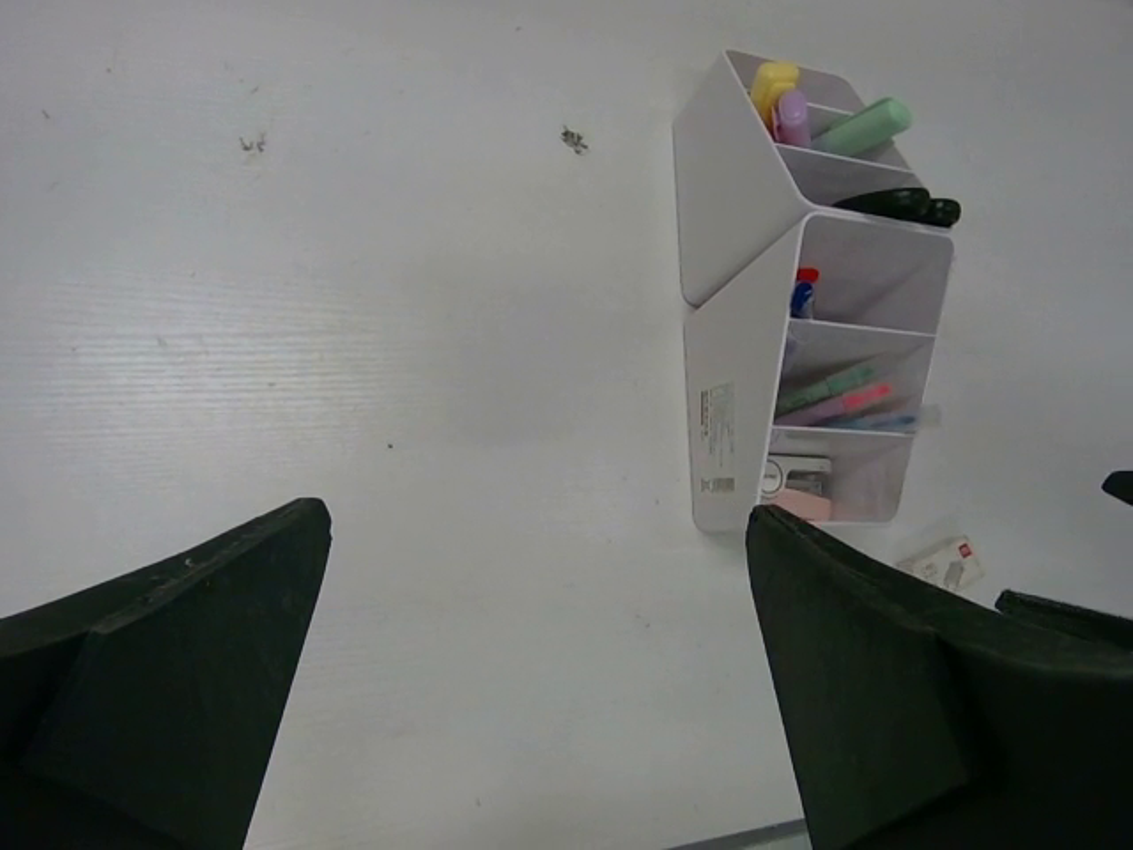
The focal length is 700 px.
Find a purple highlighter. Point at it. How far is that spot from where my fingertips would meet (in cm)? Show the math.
Where the fingertips would meet: pixel (534, 514), depth ≈ 14.9 cm
Purple highlighter: pixel (792, 123), depth ≈ 36.2 cm
Forward = object depth - fingertip depth = 36.2 - 14.9 = 21.3 cm
Right of the fingertips ≈ 12.8 cm
Down from the fingertips ≈ -18.2 cm
Straight-line distance = √(forward² + right² + down²) = √(21.3² + 12.8² + (-18.2)²) = 30.8 cm
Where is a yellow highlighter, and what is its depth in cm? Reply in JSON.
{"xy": [776, 78], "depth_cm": 37.2}
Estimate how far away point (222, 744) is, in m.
0.10
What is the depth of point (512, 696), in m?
0.37
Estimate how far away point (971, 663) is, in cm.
6.8
